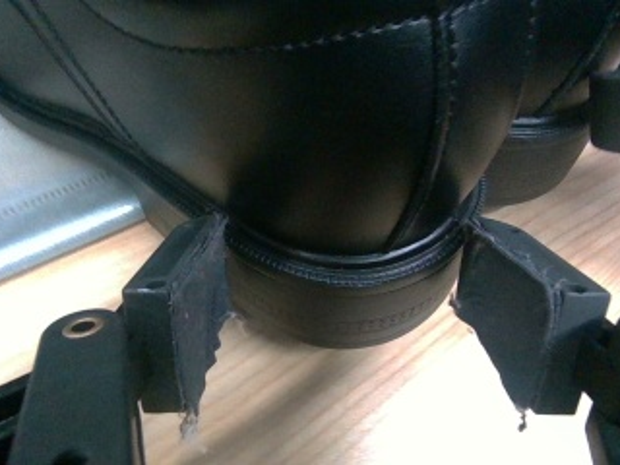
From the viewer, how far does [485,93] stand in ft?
0.22

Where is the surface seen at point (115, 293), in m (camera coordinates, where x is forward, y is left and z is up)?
(0.139, 0.065, -0.020)

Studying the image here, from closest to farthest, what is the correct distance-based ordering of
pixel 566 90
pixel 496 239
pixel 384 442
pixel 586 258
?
pixel 496 239 < pixel 566 90 < pixel 384 442 < pixel 586 258

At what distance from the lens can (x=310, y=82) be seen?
0.199 feet

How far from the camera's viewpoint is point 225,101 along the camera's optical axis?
0.229 feet

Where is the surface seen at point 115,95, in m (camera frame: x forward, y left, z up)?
(0.089, 0.042, 0.029)

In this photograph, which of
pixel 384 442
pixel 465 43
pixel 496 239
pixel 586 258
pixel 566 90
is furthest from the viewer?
pixel 586 258

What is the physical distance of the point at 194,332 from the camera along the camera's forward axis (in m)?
0.08

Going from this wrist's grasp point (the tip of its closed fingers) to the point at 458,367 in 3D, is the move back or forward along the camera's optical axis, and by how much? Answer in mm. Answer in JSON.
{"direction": "forward", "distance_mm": 30}

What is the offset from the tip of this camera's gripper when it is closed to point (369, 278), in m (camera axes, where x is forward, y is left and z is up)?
(-0.027, -0.003, -0.003)

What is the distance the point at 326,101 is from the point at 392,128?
11 millimetres

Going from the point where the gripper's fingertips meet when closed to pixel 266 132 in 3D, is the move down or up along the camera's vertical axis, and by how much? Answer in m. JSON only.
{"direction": "up", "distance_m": 0.023}

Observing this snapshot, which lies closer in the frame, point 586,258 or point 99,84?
point 99,84

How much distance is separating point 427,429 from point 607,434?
75mm

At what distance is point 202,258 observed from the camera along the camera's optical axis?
80 millimetres

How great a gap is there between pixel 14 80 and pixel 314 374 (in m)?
0.14

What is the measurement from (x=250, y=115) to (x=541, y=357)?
64 millimetres

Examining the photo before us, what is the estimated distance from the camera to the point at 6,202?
0.15 meters

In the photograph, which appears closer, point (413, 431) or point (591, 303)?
point (591, 303)

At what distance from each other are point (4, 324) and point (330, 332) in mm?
104

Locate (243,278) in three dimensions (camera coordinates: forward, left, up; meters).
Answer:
(0.098, 0.016, -0.011)

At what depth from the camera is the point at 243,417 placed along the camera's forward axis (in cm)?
12.5

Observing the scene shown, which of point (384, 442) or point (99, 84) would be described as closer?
point (99, 84)

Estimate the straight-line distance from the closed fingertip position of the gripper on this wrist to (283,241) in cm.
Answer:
2.9

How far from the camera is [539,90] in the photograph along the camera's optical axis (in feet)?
0.34

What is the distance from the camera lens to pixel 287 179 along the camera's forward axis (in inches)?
2.92

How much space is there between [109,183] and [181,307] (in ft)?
0.35
